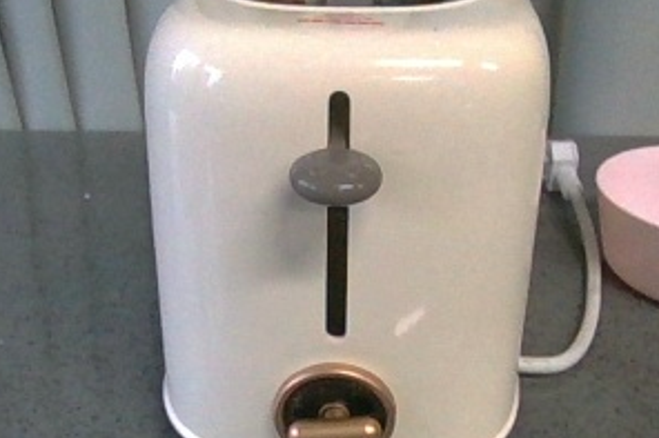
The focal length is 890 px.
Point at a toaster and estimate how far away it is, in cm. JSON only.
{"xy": [346, 147], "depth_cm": 24.3}
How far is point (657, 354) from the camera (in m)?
0.384
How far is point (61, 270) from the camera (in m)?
0.450
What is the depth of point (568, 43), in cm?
61.5
